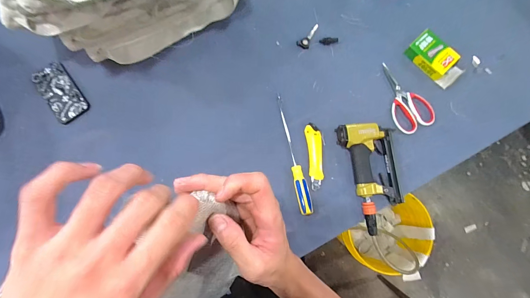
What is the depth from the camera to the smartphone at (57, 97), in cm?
65.4
